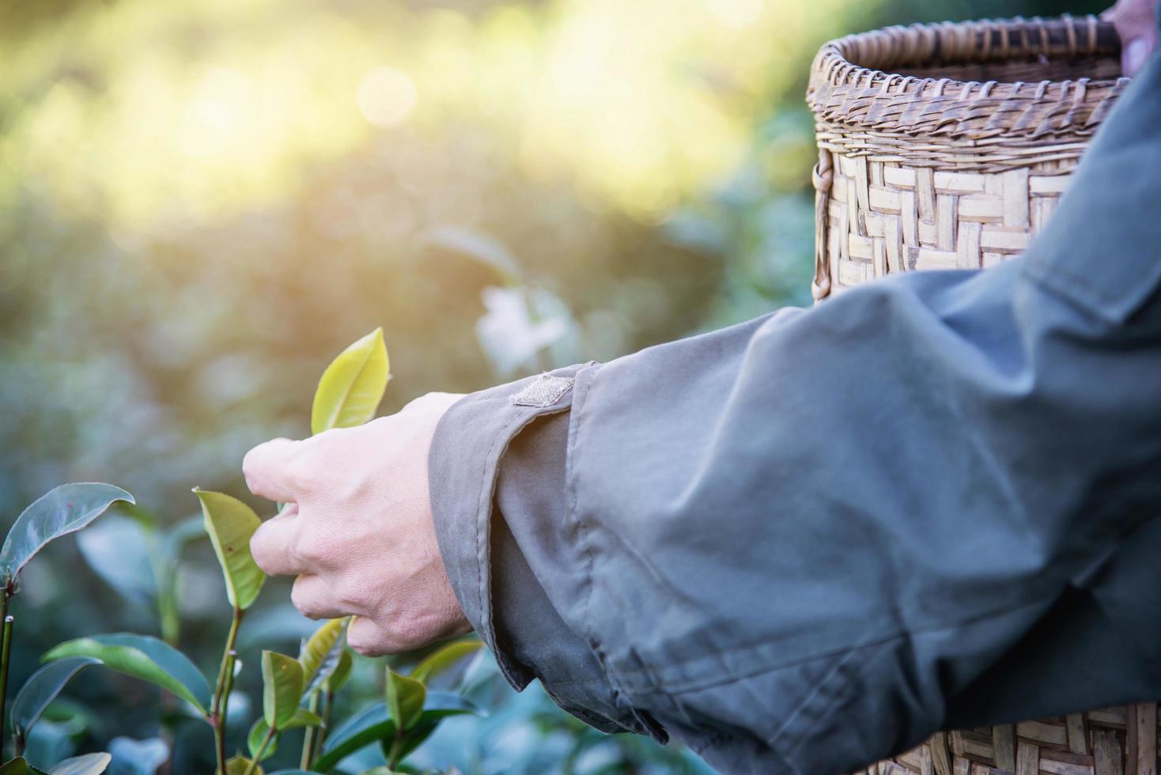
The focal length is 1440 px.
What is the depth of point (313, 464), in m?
0.601
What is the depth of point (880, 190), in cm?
59.5
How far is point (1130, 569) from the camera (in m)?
0.478
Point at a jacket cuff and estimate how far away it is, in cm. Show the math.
Location: (475, 491)
Opposite edges: (498, 387), (505, 677)
Span in pixels = √((505 - 498)² + (677 - 387)²) = 290 px
Real span ≈ 11.5 cm
Distance from the camera = focal length × real span / span in pixels = 1440 × 11.5 / 290 = 57.1 cm
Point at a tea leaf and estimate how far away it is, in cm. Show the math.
Location: (141, 663)
Opposite edges: (62, 643), (208, 685)
Span in pixels = √((208 - 62)² + (685 - 643)²) = 152 px
Real span ≈ 7.1 cm
Distance from the camera = focal length × real span / span in pixels = 1440 × 7.1 / 152 = 67.3 cm
